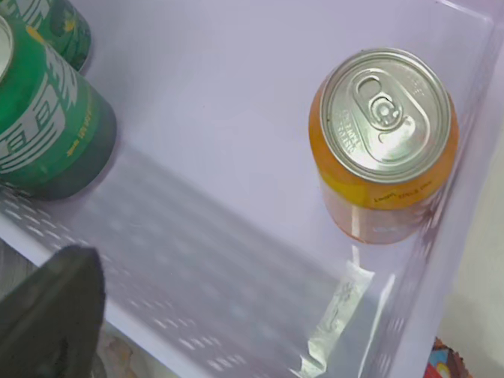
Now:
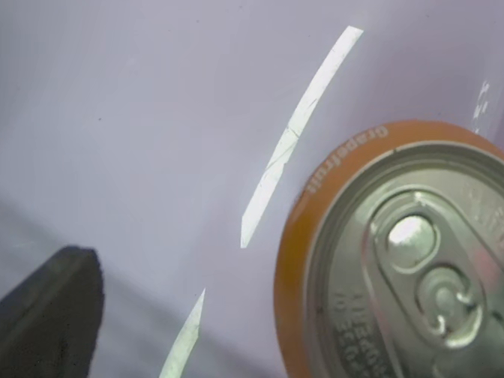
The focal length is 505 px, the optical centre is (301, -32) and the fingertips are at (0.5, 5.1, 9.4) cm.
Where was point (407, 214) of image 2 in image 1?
[367, 79]
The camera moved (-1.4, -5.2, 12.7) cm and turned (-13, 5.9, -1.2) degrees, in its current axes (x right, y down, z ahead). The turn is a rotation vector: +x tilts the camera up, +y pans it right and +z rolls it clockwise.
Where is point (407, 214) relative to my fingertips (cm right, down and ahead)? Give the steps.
Same point in image 1: (367, 79)
Lens distortion: small
With the camera's turn undone = (367, 79) rotated by (13, -5.9, 1.2) degrees = (312, -37)
Shift in y = -37 − 214 = -251 px
Pixels from centre = -37 − (-32) = -5 px
Depth = (focal length × move down − pixels from centre × move ahead) / shift = (505 × (-5.2) − (-5) × 12.7) / (-251) = (-2626 − (-63.5)) / (-251) = -2562.5 / (-251) = 10.2 cm
Right of the camera ≈ 2.1 cm
Down from the camera ≈ 4.6 cm
From the fingertips = (right, down, depth) − fingertips = (2.1, 4.6, 10.2) − (0.5, 5.1, 9.4) = (1.6, -0.5, 0.8) cm
Between the fingers? maybe
